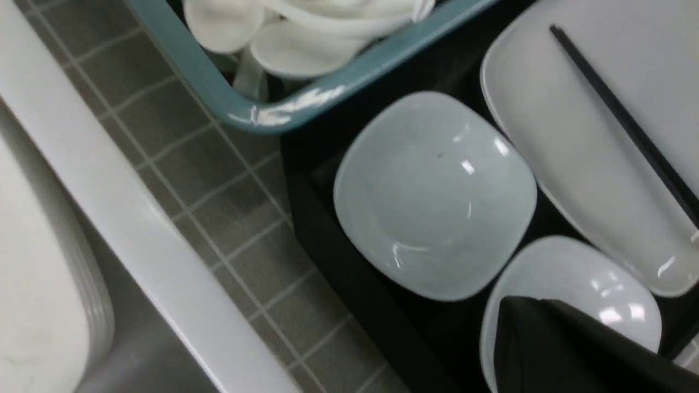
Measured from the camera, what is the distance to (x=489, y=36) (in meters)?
0.366

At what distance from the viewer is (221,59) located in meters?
0.250

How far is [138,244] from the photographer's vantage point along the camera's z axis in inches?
6.05

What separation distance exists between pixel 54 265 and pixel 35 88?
8.4 centimetres

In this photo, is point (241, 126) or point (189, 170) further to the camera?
point (189, 170)

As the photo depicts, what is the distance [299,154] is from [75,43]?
0.150 meters

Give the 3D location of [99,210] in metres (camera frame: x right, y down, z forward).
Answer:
(-0.078, 0.002, 0.153)

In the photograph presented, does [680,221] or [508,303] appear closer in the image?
[508,303]

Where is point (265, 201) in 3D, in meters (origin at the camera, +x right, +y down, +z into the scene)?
(-0.054, -0.001, 0.311)

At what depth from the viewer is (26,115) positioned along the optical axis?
6.04 inches

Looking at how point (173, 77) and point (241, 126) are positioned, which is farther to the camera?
point (173, 77)

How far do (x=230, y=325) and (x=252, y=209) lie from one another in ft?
0.504

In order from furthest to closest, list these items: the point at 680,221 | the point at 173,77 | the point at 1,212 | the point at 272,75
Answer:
the point at 680,221
the point at 173,77
the point at 272,75
the point at 1,212

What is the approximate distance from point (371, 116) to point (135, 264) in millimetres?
212

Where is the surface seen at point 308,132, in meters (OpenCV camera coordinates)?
(-0.028, -0.045, 0.320)

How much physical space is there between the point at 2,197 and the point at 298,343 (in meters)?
0.172

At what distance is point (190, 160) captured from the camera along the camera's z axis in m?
0.304

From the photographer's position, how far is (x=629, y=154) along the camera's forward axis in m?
0.381

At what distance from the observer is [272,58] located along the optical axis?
0.818 ft

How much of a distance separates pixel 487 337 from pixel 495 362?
0.196 m

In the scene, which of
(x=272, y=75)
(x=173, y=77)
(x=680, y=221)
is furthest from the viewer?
(x=680, y=221)

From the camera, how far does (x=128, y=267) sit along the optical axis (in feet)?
0.505

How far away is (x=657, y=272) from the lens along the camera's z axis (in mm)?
361
